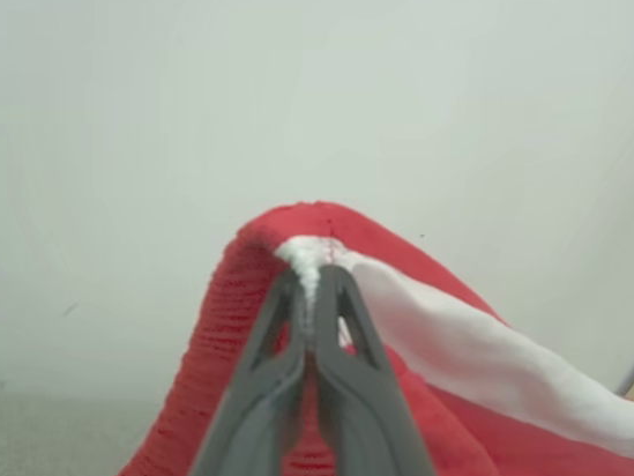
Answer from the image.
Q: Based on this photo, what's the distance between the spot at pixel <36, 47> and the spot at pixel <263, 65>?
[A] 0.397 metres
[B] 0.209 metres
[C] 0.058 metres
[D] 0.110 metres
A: B
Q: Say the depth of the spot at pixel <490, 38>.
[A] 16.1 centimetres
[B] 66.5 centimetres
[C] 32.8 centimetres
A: B
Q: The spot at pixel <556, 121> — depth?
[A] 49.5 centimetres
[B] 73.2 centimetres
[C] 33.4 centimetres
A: B
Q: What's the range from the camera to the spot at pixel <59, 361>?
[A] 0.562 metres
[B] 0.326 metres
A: A
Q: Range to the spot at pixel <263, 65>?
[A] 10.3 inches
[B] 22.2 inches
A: B
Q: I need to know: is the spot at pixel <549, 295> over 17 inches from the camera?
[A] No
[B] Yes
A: B
